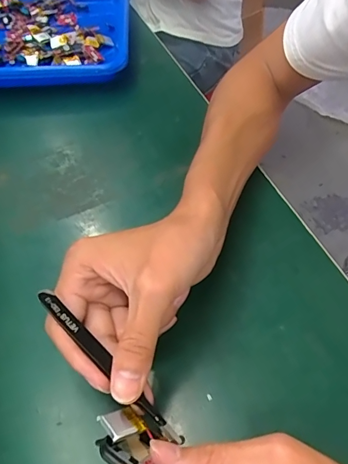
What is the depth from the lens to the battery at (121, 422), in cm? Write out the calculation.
Edges: (96, 417), (147, 428)
Actual span across the line of sight ≈ 2.8 cm
Span in the image = √((147 − 96)² + (428 − 417)²) = 52 px
Focal length ≈ 410 px
Distance from the camera = focal length × actual span ÷ span in the image = 410 × 2.8 ÷ 52 = 22.1 cm
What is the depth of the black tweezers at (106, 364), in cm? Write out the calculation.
Edges: (40, 291), (163, 426)
Actual span across the line of sight ≈ 10.7 cm
Span in the image = √((163 − 40)² + (426 − 291)²) = 183 px
Distance from the camera = focal length × actual span ÷ span in the image = 410 × 10.7 ÷ 183 = 24.0 cm
